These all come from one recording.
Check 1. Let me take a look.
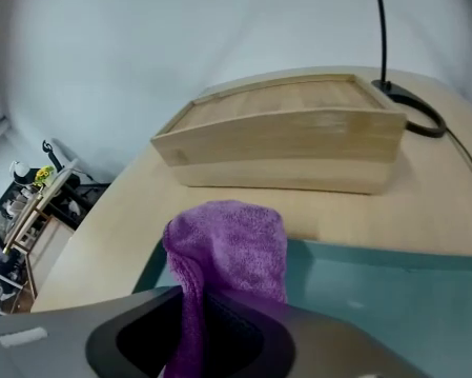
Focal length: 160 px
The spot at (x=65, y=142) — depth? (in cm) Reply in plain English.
Looking through the camera, the spot at (x=65, y=142) is about 116.1 cm away.
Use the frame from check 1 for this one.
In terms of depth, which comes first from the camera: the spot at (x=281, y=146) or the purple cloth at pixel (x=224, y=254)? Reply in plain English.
Weighing the spot at (x=281, y=146) against the purple cloth at pixel (x=224, y=254) for camera distance, the nearer is the purple cloth at pixel (x=224, y=254).
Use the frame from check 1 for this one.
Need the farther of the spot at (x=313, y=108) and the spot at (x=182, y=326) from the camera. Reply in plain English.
Of the spot at (x=313, y=108) and the spot at (x=182, y=326), the more distant from the viewpoint is the spot at (x=313, y=108).
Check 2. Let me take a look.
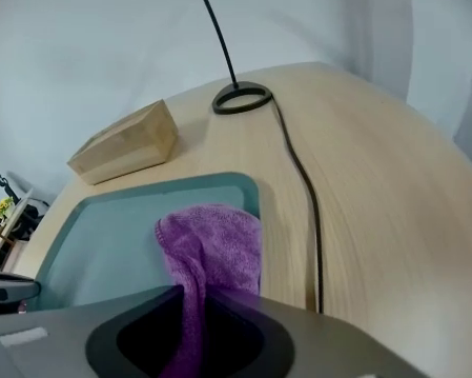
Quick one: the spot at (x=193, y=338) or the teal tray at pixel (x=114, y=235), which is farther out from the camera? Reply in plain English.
Of the pair the teal tray at pixel (x=114, y=235) and the spot at (x=193, y=338), the one farther out is the teal tray at pixel (x=114, y=235).
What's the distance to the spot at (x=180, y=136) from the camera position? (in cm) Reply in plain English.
Measured from the camera, the spot at (x=180, y=136) is 31.6 cm away.
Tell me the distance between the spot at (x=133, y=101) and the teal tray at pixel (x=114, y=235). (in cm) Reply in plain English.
The spot at (x=133, y=101) and the teal tray at pixel (x=114, y=235) sit about 80.1 cm from each other.
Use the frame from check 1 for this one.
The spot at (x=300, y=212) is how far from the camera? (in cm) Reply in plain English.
The spot at (x=300, y=212) appears at a camera distance of 14.7 cm.
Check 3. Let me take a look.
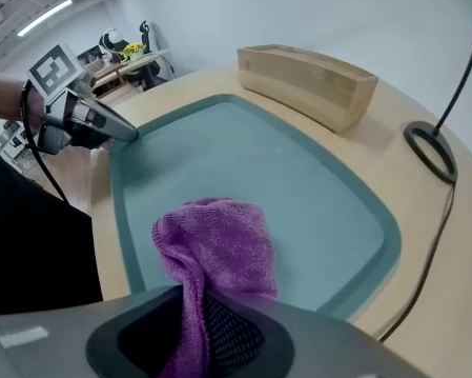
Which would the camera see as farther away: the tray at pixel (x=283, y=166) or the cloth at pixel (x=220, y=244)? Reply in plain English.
Checking the tray at pixel (x=283, y=166) against the cloth at pixel (x=220, y=244), the farther from the camera turns out to be the tray.
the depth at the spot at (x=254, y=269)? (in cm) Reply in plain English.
The estimated depth of the spot at (x=254, y=269) from the camera is 10.1 cm.
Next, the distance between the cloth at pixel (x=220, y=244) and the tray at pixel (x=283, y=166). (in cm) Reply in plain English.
From the cloth at pixel (x=220, y=244) to the tray at pixel (x=283, y=166) it is 12.2 cm.
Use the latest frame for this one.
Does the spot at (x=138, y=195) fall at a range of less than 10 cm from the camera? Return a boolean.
False
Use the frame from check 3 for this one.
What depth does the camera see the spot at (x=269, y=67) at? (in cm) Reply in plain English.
From the look of it, the spot at (x=269, y=67) is 24.5 cm from the camera.
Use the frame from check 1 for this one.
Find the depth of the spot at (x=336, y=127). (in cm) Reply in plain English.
Seen from the camera, the spot at (x=336, y=127) lies at a depth of 10.7 cm.
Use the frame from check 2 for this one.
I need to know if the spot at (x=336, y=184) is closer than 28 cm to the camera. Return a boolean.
True
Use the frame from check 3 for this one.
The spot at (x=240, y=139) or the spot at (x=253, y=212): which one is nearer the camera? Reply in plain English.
For the spot at (x=240, y=139) versus the spot at (x=253, y=212), closer to the camera is the spot at (x=253, y=212).
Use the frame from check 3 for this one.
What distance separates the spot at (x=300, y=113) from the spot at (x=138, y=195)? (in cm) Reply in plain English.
The segment joining the spot at (x=300, y=113) and the spot at (x=138, y=195) has a length of 27.5 cm.
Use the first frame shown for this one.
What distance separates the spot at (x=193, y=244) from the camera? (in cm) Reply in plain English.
Measured from the camera, the spot at (x=193, y=244) is 9.5 cm away.
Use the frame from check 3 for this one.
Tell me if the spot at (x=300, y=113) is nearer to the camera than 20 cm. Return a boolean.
False
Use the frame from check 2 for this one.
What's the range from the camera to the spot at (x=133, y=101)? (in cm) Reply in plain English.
The z-distance from the camera to the spot at (x=133, y=101) is 65.9 cm.
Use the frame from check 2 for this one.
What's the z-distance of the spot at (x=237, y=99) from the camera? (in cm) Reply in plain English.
Relative to the camera, the spot at (x=237, y=99) sits at a depth of 38.8 cm.
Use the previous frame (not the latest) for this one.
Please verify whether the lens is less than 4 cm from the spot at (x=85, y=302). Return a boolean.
False
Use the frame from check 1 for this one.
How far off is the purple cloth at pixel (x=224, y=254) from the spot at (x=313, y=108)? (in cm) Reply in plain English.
The distance from the spot at (x=313, y=108) to the purple cloth at pixel (x=224, y=254) is 11.4 cm.
